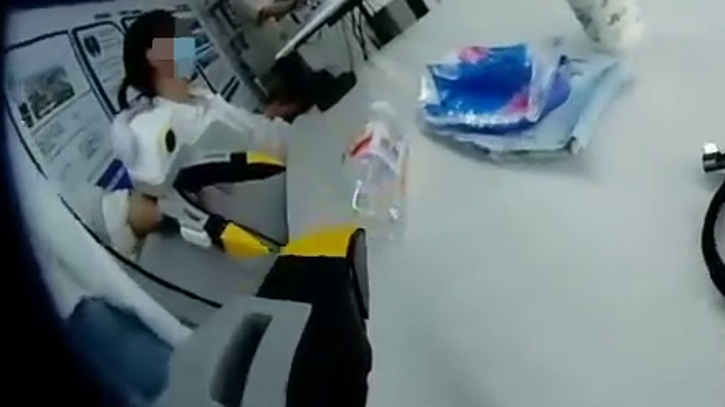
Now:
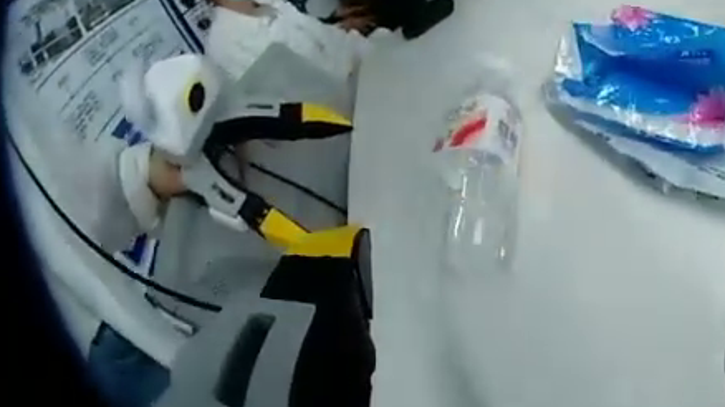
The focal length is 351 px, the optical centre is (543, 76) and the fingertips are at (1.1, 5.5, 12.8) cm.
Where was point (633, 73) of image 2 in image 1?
[471, 90]
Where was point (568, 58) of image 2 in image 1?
[427, 90]
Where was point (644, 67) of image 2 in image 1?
[476, 83]
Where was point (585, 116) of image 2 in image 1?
[441, 126]
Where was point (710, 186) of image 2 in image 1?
[522, 145]
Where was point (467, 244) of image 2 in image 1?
[366, 215]
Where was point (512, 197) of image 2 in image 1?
[397, 188]
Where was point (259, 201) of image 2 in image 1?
[219, 218]
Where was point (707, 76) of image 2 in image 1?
[516, 77]
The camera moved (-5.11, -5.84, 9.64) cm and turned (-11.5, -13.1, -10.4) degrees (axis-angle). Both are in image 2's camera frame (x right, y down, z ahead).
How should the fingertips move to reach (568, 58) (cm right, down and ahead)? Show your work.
In image 1: (427, 90)
Lens distortion: too large to triangulate
Estimated depth: about 26.3 cm
Right of the camera = (x - centre x) * depth / focal length = (568 - 543) * 26.3 / 351 = 1.9 cm
Down from the camera = (y - centre y) * depth / focal length = (58 - 76) * 26.3 / 351 = -1.3 cm
Offset = (right, down, depth) - fingertips = (1.9, -1.3, 26.3) - (1.1, 5.5, 12.8) = (0.8, -6.8, 13.5) cm
Between the fingers? no
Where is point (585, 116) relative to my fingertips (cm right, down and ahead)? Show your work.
In image 1: (441, 126)
Lens distortion: small
With the camera's turn undone = (441, 126) rotated by (11.5, 13.1, 10.4) degrees = (523, 43)
Parallax in y = 43 - 116 = -73 px
Pixels from centre = 43 - 76 = -33 px
Depth = (focal length * move down - pixels from centre * move ahead) / parallax = (351 * (-5.84) - (-33) * 9.64) / (-73) = (-2049.84 - (-318.12)) / (-73) = -1731.72 / (-73) = 23.7 cm
Right of the camera = (x - centre x) * depth / focal length = (585 - 543) * 23.7 / 351 = 2.8 cm
Down from the camera = (y - centre y) * depth / focal length = (116 - 76) * 23.7 / 351 = 2.7 cm
Offset = (right, down, depth) - fingertips = (2.8, 2.7, 23.7) - (1.1, 5.5, 12.8) = (1.7, -2.8, 10.9) cm
Between the fingers? no
